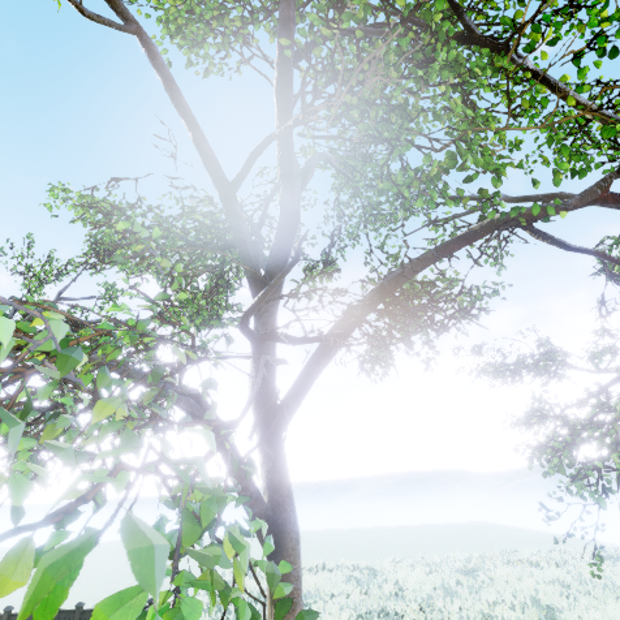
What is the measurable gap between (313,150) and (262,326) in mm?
3027

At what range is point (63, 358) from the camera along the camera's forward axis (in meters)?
1.54

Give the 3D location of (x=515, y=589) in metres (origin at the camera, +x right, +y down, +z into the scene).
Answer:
(11.41, 15.29, 24.87)

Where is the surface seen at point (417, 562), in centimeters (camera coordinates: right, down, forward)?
(838, 1932, 3470)

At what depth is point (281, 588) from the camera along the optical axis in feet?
8.28

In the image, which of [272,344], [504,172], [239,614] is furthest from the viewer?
[272,344]

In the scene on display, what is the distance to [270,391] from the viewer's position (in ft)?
22.8

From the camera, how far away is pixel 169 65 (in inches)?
281

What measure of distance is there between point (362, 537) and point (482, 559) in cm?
2889

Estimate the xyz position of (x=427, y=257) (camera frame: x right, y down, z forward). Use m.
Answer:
(1.68, -0.79, 5.88)

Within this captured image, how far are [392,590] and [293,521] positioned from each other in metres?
24.0

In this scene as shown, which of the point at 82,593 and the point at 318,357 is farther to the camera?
the point at 82,593

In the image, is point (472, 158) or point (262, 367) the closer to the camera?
point (262, 367)

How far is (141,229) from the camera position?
10.4ft

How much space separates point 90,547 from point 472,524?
7976 centimetres

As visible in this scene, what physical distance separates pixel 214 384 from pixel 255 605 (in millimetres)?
27286

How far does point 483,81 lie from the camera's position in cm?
732

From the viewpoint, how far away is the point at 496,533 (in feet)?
182

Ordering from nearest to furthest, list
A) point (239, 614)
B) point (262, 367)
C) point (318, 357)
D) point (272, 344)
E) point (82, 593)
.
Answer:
point (239, 614), point (262, 367), point (318, 357), point (272, 344), point (82, 593)

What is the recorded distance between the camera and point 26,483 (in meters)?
1.46

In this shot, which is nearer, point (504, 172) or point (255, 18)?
point (504, 172)

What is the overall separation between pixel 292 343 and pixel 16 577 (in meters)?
4.68

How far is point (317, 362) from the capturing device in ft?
20.9
